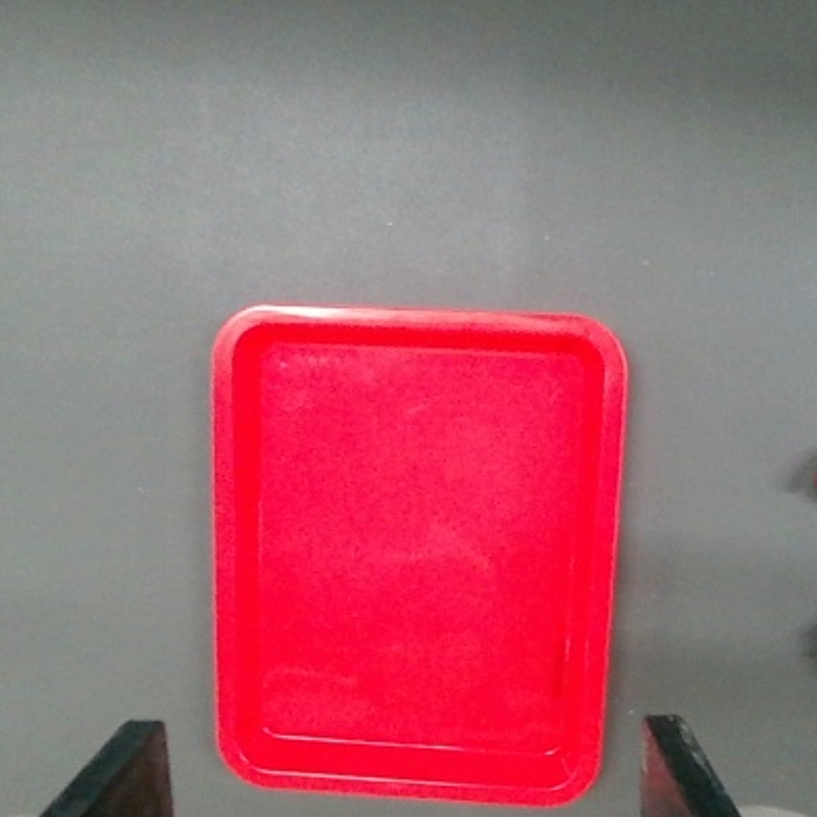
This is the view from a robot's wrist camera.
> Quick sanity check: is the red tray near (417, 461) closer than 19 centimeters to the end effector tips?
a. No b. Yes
a
